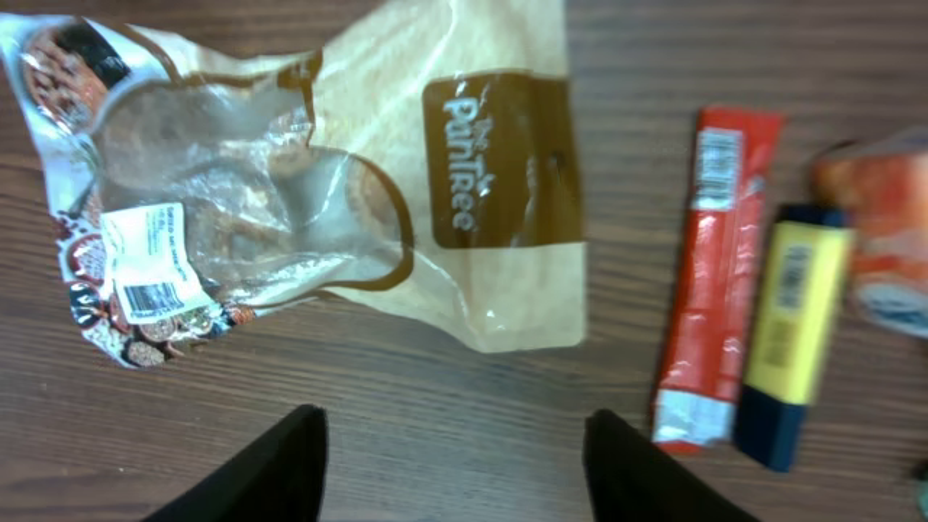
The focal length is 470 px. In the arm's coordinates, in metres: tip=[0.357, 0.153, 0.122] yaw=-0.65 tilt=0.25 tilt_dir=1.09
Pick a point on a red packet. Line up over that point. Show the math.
Red packet: at (740, 132)
Where the gripper would land: (472, 283)
Gap right in the picture ≈ 0.111 m
Gap up in the picture ≈ 0.068 m
Picture right, in the arm's axes = (cos(yaw), sin(yaw)) = (cos(-0.65), sin(-0.65)) = (0.796, -0.605)
Picture up, in the arm's axes = (-sin(yaw), cos(yaw)) = (0.605, 0.796)
Move = gap right × picture right + gap up × picture up = 0.111 × (0.796, -0.605) + 0.068 × (0.605, 0.796) = (0.129, -0.013) m
Goal = tip + move = (0.357, 0.153) + (0.129, -0.013) = (0.486, 0.140) m
Distance to move = √(0.129² + (-0.013)²) = 0.130 m
Lined up before the move (within 0.02 m)? 0.130 ≥ 0.02, so no
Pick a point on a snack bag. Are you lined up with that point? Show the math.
Snack bag: at (350, 168)
Where the gripper would land: (472, 283)
Gap right in the picture ≈ -0.051 m
Gap up in the picture ≈ 0.052 m
Picture right, in the arm's axes = (cos(yaw), sin(yaw)) = (cos(-0.65), sin(-0.65)) = (0.796, -0.605)
Picture up, in the arm's axes = (-sin(yaw), cos(yaw)) = (0.605, 0.796)
Move = gap right × picture right + gap up × picture up = -0.051 × (0.796, -0.605) + 0.052 × (0.605, 0.796) = (-0.009, 0.072) m
Goal = tip + move = (0.357, 0.153) + (-0.009, 0.072) = (0.348, 0.225) m
Distance to move = √((-0.009)² + 0.072²) = 0.073 m
Lined up (within 0.02 m)? 0.073 ≥ 0.02, so no
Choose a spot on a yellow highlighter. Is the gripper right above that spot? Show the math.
Yellow highlighter: at (814, 237)
Where the gripper would land: (472, 283)
Gap right in the picture ≈ 0.137 m
Gap up in the picture ≈ 0.026 m
Picture right, in the arm's axes = (cos(yaw), sin(yaw)) = (cos(-0.65), sin(-0.65)) = (0.796, -0.605)
Picture up, in the arm's axes = (-sin(yaw), cos(yaw)) = (0.605, 0.796)
Move = gap right × picture right + gap up × picture up = 0.137 × (0.796, -0.605) + 0.026 × (0.605, 0.796) = (0.125, -0.062) m
Goal = tip + move = (0.357, 0.153) + (0.125, -0.062) = (0.482, 0.091) m
Distance to move = √(0.125² + (-0.062)²) = 0.140 m
Lined up (within 0.02 m)? 0.140 ≥ 0.02, so no
